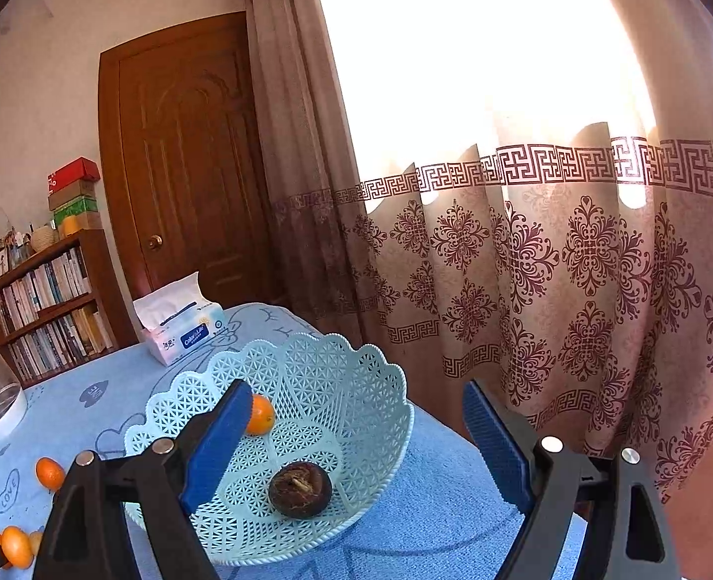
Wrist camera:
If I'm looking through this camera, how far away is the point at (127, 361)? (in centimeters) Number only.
40.4
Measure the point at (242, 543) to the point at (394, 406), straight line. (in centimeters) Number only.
13.4
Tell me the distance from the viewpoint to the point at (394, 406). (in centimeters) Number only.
19.1
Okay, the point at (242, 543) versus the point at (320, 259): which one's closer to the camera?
point at (242, 543)
